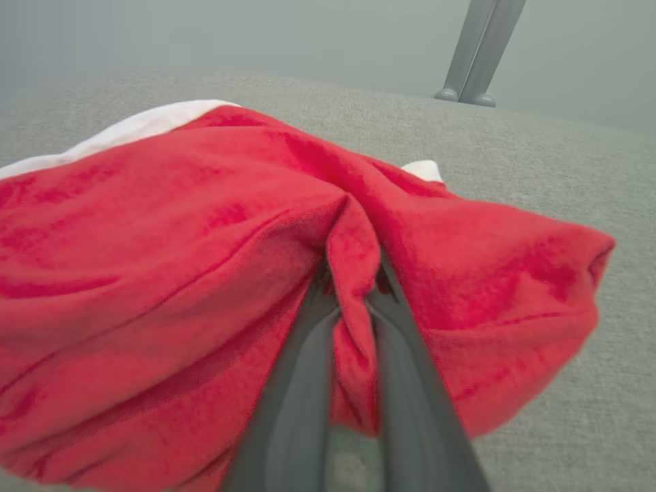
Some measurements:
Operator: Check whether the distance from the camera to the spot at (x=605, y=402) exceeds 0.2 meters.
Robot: No.
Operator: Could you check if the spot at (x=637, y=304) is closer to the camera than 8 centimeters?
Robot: No.
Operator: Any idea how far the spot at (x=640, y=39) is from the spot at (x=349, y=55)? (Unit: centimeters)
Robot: 42.6
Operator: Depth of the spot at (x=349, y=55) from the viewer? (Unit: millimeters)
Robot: 514
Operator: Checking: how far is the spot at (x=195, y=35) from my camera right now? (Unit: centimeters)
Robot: 51.7
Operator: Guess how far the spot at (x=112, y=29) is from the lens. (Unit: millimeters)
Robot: 525
